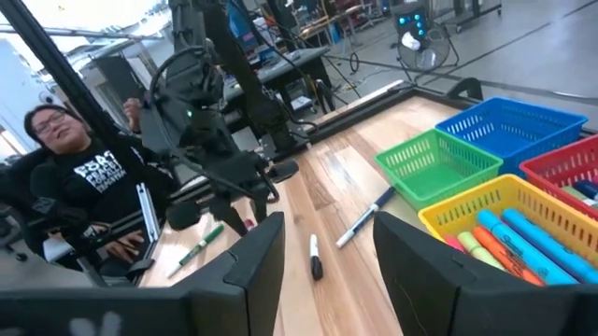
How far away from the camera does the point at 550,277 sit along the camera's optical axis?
9.92 inches

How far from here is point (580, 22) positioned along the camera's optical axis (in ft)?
9.146

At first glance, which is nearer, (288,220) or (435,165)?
(435,165)

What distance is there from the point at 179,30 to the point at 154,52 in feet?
14.080

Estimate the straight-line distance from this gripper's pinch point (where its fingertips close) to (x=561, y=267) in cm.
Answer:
28.0

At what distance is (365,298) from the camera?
34.5cm

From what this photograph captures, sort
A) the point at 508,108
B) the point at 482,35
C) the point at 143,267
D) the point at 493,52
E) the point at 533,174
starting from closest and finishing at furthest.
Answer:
the point at 533,174 → the point at 508,108 → the point at 143,267 → the point at 493,52 → the point at 482,35

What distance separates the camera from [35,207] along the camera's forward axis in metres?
0.773

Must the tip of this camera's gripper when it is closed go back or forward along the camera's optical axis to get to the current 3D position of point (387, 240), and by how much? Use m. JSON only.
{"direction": "back", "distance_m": 0.018}

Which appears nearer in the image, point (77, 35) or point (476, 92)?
point (476, 92)

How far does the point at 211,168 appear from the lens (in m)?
0.390

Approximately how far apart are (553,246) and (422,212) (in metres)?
0.117

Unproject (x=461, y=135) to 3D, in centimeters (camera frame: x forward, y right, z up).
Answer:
(49.9, 26.7, 5.6)

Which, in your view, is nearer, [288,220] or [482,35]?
[288,220]

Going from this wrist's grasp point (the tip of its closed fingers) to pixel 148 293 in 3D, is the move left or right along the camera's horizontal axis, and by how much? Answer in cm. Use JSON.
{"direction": "left", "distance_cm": 2.8}

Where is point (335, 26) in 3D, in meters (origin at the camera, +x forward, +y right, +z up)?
(4.494, 0.536, 2.132)

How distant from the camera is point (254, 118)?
726 millimetres

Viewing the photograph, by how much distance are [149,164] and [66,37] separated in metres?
3.973

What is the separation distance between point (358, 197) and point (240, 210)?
0.241 metres

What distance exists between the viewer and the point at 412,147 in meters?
0.491

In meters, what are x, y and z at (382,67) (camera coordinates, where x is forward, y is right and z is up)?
(3.779, 1.034, 1.277)

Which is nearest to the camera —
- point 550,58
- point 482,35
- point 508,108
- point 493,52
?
point 508,108

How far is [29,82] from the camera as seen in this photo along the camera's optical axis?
10.924 feet

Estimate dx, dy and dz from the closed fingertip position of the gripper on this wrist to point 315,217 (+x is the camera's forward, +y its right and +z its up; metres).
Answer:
(0.407, 0.016, -0.063)

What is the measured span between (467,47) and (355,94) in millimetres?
1380

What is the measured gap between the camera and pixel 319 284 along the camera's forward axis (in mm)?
390

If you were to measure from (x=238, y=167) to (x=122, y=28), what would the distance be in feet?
14.630
